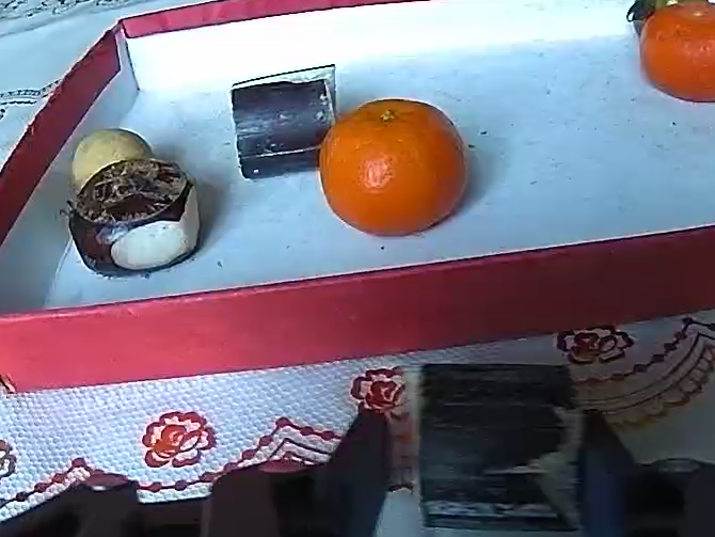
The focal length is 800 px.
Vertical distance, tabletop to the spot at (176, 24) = 0.03 metres
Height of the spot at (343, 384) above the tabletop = 0.00 metres
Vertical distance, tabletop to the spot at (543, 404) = 0.04 metres
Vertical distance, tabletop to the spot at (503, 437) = 0.03 metres
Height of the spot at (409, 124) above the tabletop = 0.03 metres
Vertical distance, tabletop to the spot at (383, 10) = 0.02 metres
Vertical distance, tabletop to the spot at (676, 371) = 0.00 metres
